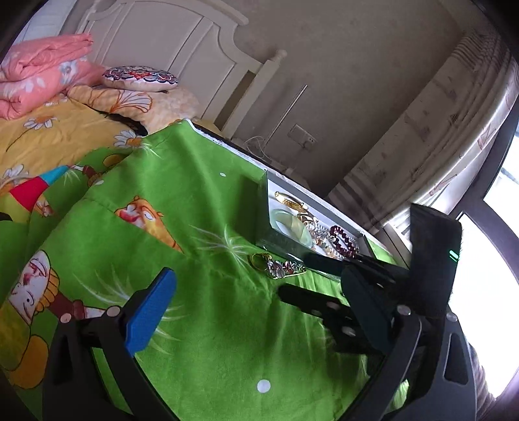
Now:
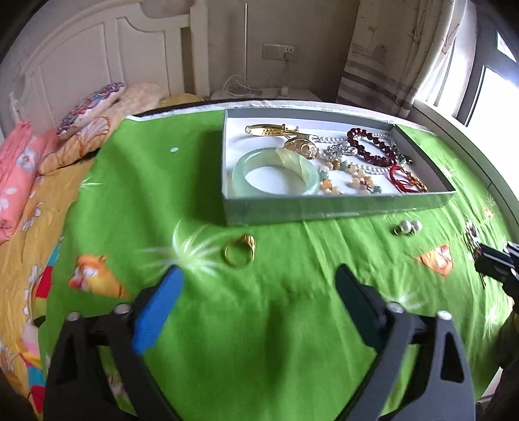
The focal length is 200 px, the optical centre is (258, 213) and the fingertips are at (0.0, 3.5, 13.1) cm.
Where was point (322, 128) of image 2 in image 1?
[317, 216]
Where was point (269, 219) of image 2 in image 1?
[279, 252]
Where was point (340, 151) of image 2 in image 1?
[323, 236]
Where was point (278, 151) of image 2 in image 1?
[293, 217]
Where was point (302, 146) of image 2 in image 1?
[304, 221]
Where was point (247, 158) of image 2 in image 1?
[277, 212]
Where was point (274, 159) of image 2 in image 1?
[287, 221]
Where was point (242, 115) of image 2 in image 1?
[275, 181]
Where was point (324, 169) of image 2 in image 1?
[313, 241]
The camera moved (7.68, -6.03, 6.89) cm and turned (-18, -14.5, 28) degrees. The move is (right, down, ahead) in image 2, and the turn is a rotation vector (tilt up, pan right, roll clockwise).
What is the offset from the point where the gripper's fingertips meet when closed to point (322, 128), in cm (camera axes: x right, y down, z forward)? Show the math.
In image 1: (317, 216)
Lens distortion: too large to triangulate
Depth by eye: about 26.4 cm
Right of the camera: about 9.4 cm
Down from the camera: about -12.4 cm
From the fingertips = (right, down, depth) - fingertips = (9.4, -12.4, 26.4) - (0.0, 3.5, 13.1) = (9.4, -15.9, 13.3) cm
If I closed now, would that point be between the fingertips? no
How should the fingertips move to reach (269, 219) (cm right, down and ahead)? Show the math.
In image 1: (279, 252)
Lens distortion: small
Without the rotation = (279, 252) rotated by (18, 14.5, -28) degrees = (333, 163)
Shift in x = 333 - 269 = 64 px
Pixels from centre = 333 - 258 = 75 px
Depth = (focal length * move right - pixels from centre * move ahead) / shift = (200 * 7.68 - 75 * 6.89) / 64 = (1536 - 516.75) / 64 = 1019.25 / 64 = 15.9 cm
Right of the camera = (x - centre x) * depth / focal length = (269 - 258) * 15.9 / 200 = 0.9 cm
Down from the camera = (y - centre y) * depth / focal length = (219 - 213) * 15.9 / 200 = 0.5 cm
From the fingertips = (right, down, depth) - fingertips = (0.9, 0.5, 15.9) - (0.0, 3.5, 13.1) = (0.9, -3.0, 2.8) cm
If I closed now, would that point be between the fingertips? no
